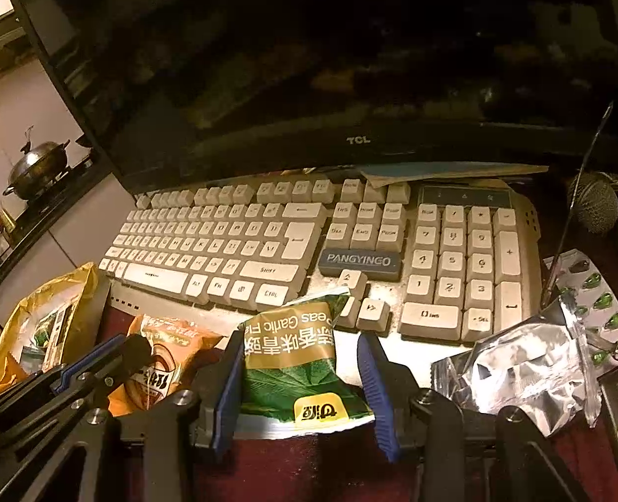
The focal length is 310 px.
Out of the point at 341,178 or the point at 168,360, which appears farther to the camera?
the point at 341,178

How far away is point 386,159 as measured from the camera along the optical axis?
238 millimetres

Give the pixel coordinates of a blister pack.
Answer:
(598, 292)

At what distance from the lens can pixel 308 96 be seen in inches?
8.57

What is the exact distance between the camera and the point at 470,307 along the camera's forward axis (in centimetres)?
15.2

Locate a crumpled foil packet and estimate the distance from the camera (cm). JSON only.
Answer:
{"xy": [519, 371], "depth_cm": 10.4}

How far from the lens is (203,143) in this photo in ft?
0.941

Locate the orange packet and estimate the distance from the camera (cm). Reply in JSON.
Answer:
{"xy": [168, 347], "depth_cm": 14.6}

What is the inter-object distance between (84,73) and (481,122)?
0.415m

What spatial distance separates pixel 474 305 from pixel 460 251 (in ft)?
0.123

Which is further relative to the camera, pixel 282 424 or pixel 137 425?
pixel 282 424

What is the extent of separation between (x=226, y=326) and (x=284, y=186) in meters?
0.131

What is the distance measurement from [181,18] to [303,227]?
21.1 cm

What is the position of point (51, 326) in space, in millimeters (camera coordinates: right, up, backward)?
(-308, -88, -256)

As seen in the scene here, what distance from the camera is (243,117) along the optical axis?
250mm

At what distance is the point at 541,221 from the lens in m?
0.194

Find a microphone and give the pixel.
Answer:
(595,208)

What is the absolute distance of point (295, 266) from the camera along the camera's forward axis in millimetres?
210

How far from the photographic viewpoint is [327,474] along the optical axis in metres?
0.126

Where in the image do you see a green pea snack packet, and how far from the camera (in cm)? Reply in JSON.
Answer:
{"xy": [291, 371], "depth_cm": 9.9}

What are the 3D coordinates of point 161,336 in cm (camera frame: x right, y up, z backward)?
(-8.2, -4.7, -15.1)

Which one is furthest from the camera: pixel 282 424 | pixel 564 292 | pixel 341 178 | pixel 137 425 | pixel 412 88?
pixel 341 178
